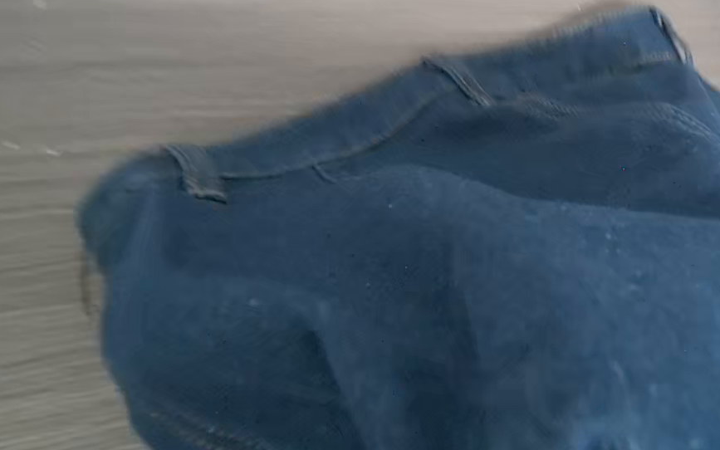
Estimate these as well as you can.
* **which farther point (x=281, y=139) or point (x=394, y=12):** Point (x=394, y=12).
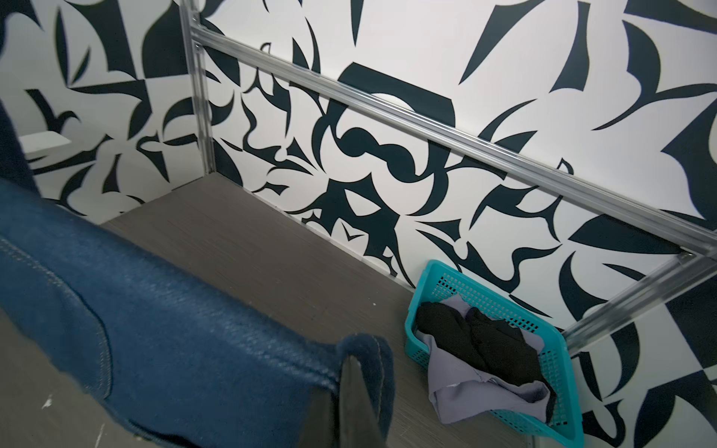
* **which farther point (x=616, y=152) or point (x=631, y=338):** Point (x=631, y=338).
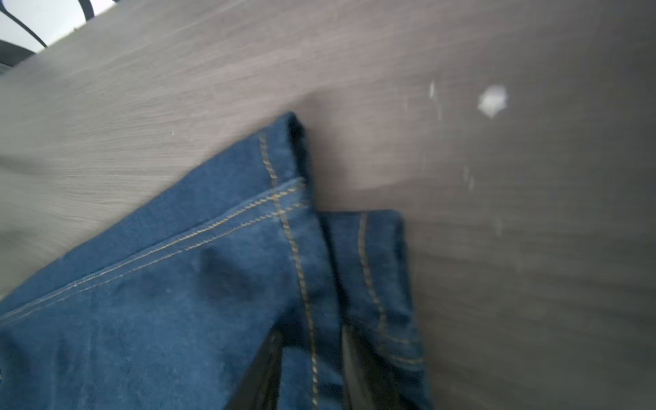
* **which farther point (x=79, y=127) or point (x=582, y=198):** Point (x=79, y=127).
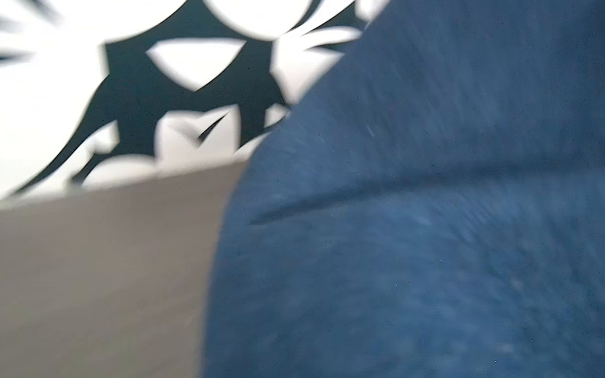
* **which farther point (x=140, y=15) or point (x=178, y=145):** Point (x=178, y=145).
